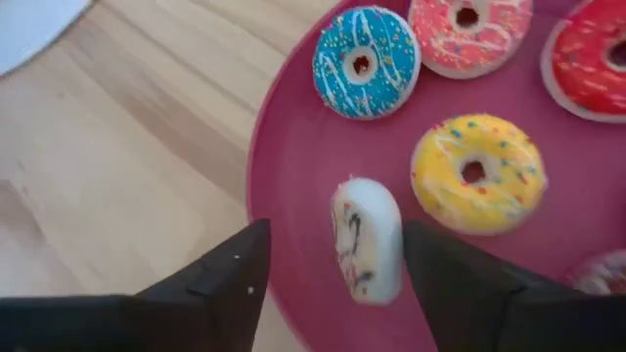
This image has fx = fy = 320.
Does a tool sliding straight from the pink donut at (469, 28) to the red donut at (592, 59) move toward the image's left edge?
No
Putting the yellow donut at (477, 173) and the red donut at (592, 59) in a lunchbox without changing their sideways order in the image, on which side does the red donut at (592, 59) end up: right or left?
Right
